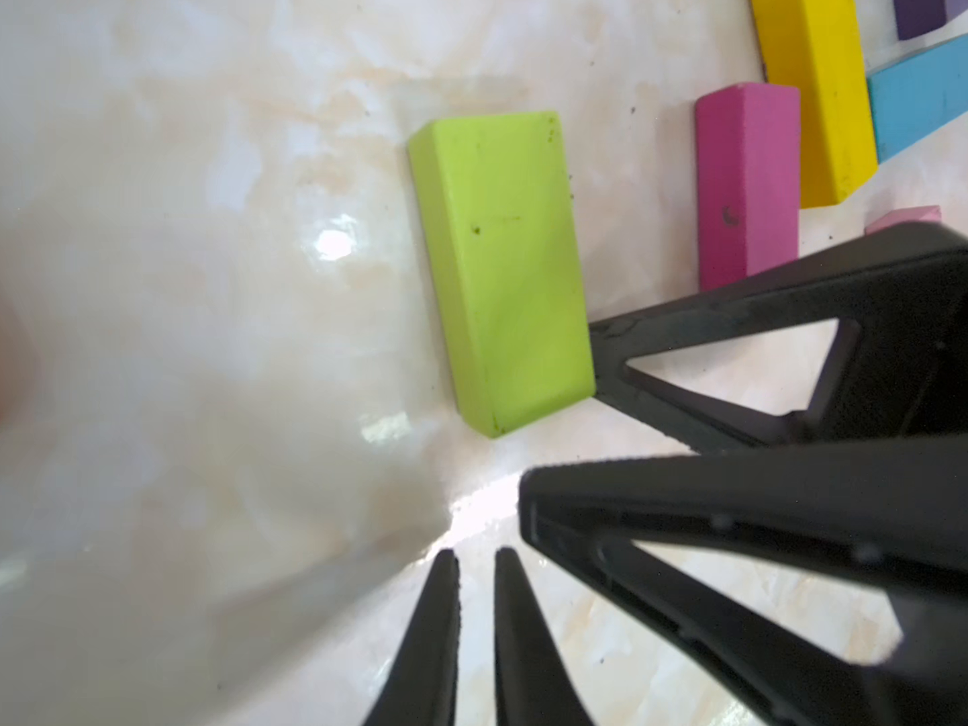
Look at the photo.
**Say the depth of the magenta block at (747, 117). Roughly is fine.**
5 inches

**Does the width of the lime green block at (492, 181) exceed 0.6 inches?**
yes

